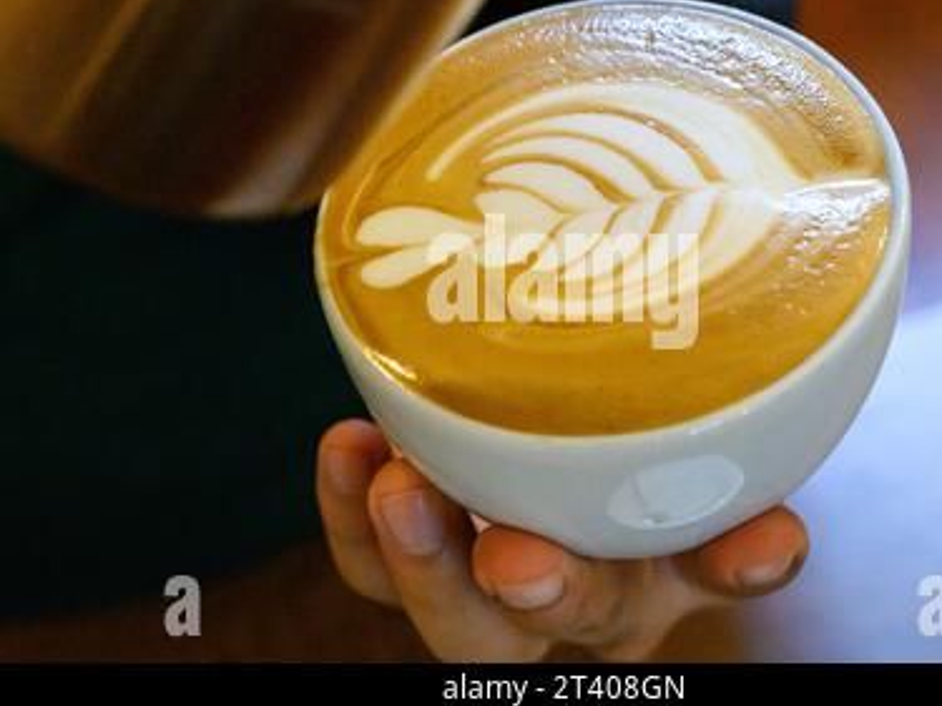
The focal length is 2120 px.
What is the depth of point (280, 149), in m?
0.350
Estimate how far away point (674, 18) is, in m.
0.433
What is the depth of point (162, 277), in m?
0.528
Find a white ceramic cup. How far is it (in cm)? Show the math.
Position in the image: (666, 458)
Edge pixels: (460, 503), (903, 282)
Span in pixels = √((903 - 460)² + (503 - 282)²) = 495 px
Physical span ≈ 8.7 cm
Depth = focal length · physical span / span in pixels = 2120 · 8.7 / 495 = 37.3 cm
